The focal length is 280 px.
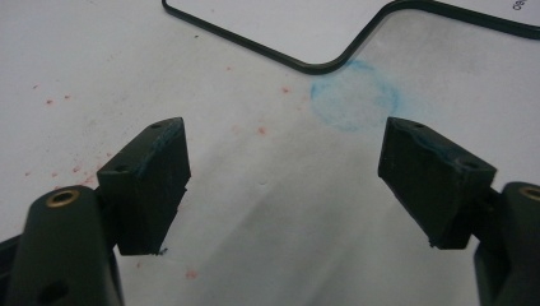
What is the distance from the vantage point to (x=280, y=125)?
145mm

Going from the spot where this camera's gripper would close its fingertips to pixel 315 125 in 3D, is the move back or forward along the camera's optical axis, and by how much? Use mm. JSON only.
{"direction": "forward", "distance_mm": 34}

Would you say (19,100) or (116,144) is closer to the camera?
(116,144)

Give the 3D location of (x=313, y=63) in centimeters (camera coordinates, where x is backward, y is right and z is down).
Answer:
(-15.9, 2.5, -5.2)

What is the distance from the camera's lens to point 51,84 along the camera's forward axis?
0.190 m

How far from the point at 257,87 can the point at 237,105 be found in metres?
0.016

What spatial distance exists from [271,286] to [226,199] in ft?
0.140

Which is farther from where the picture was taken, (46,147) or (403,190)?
(46,147)

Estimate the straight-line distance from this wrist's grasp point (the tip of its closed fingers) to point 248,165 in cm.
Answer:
3.4

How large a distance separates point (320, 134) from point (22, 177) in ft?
0.543

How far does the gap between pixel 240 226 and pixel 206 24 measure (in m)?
0.144

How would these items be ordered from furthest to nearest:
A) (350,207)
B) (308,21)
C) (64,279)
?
1. (308,21)
2. (350,207)
3. (64,279)

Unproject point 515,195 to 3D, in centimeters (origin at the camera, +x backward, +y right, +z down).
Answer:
(-6.8, 6.1, 1.0)

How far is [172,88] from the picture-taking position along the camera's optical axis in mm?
170

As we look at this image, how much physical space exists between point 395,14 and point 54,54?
246 millimetres

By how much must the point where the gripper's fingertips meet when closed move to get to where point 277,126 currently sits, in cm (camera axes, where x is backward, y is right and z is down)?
(-3.7, -0.1, -0.9)

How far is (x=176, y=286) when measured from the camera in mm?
113

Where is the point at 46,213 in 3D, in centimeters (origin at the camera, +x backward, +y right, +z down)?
(-6.7, -5.5, 1.5)

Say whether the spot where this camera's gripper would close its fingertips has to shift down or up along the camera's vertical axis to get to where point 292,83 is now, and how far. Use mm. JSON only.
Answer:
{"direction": "up", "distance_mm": 35}

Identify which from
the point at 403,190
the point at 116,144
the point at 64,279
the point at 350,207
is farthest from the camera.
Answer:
the point at 116,144

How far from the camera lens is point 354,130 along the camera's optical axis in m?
0.137

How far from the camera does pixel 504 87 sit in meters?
0.136

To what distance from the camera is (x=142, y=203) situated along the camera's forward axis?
0.075 meters

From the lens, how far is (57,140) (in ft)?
0.534

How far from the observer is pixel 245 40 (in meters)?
0.177

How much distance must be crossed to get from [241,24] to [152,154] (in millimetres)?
136

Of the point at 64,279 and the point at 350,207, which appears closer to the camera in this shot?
the point at 64,279
